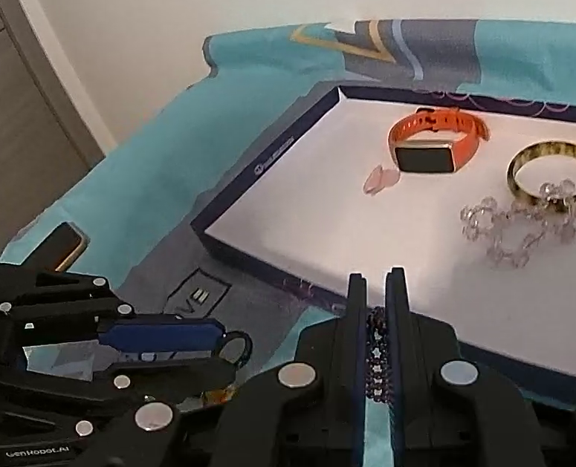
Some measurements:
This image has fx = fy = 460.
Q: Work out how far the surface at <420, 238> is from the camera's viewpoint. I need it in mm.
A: Approximately 269mm.
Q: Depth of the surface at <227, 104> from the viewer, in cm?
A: Maybe 53.4cm.
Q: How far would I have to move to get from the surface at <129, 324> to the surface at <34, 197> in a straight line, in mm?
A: Estimated: 1403mm.
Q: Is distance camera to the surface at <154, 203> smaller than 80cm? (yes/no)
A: yes
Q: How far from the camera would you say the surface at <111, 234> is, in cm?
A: Approximately 42.3cm.
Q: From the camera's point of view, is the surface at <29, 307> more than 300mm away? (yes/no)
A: no
